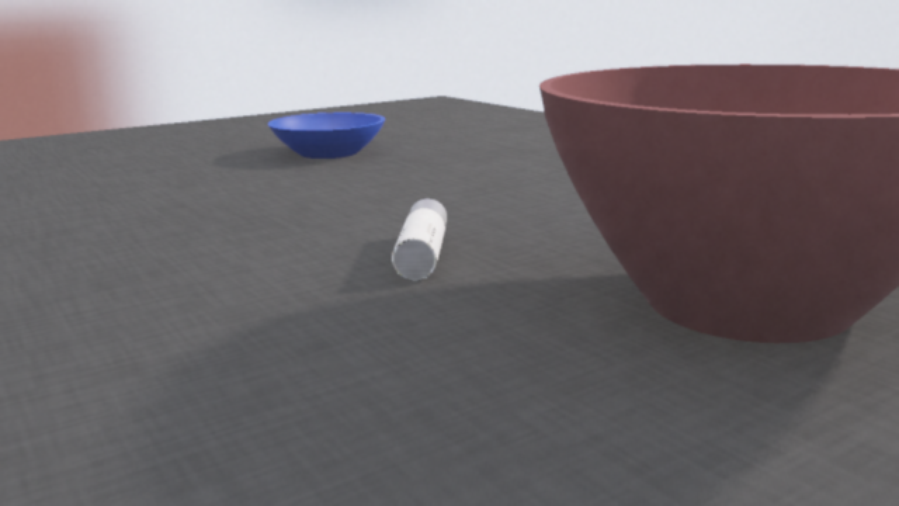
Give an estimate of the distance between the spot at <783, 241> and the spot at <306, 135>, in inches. 15.3 inches
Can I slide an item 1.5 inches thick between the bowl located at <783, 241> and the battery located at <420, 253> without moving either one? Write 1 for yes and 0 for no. 1
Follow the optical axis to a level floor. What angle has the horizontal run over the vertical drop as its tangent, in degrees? 72 deg
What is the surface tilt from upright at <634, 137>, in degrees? 12 deg
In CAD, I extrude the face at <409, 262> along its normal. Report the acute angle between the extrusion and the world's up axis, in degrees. 90 deg
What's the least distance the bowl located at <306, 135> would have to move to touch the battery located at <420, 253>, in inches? 7.4 inches
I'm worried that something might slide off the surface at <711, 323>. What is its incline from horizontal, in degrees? 54 deg
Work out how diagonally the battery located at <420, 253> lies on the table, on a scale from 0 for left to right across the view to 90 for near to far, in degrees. 86 deg
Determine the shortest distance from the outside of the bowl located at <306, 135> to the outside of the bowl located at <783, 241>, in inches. 10.2 inches
